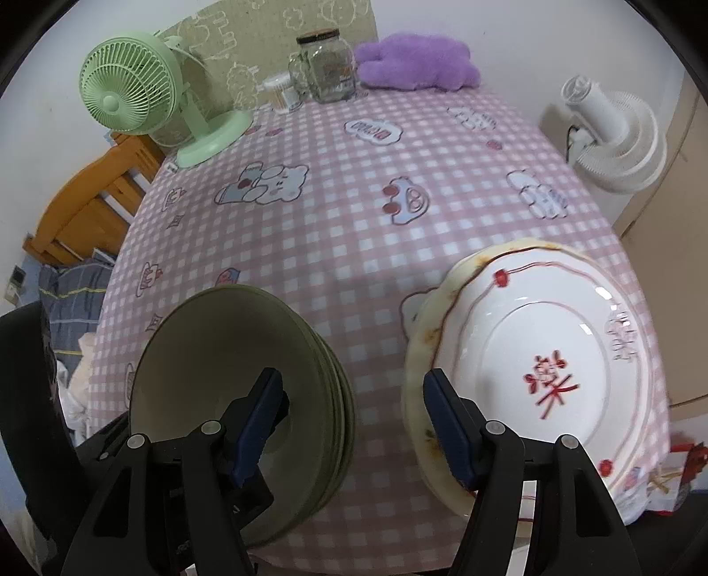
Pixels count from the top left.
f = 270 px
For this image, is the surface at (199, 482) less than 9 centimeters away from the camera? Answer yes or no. yes
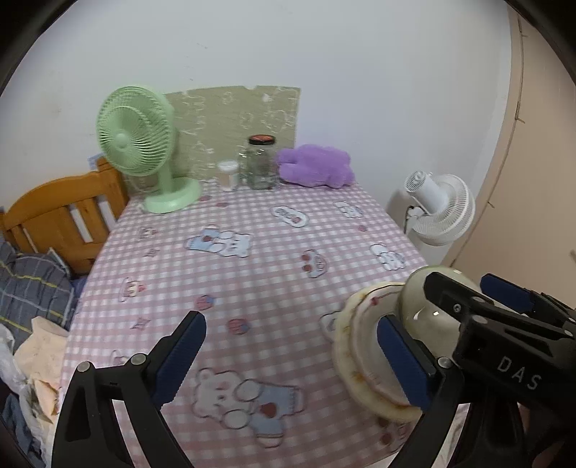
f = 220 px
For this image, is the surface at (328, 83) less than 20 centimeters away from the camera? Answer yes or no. no
